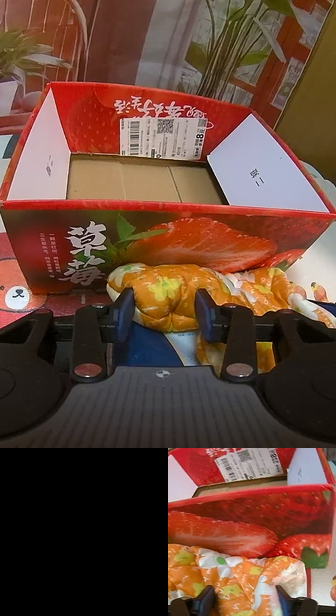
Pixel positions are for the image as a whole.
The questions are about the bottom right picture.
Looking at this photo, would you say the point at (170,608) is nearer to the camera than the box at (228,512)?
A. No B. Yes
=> B
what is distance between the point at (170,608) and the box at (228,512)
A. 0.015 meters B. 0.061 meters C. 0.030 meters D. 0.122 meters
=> D
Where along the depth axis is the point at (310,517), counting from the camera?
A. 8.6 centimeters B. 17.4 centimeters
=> B
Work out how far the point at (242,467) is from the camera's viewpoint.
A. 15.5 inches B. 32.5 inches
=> A
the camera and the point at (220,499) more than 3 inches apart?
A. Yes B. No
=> A
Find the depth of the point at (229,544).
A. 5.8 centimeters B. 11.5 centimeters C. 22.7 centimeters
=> C
